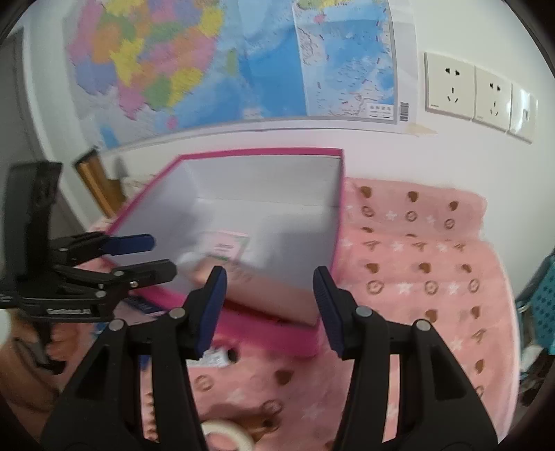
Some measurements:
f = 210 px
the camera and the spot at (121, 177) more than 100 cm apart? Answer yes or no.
no
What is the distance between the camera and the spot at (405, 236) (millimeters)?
283 mm
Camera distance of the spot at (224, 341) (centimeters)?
21.3 cm
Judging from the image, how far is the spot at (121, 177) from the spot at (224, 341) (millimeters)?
627 mm
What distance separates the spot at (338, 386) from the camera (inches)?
6.0 in
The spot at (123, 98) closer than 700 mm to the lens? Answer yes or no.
yes
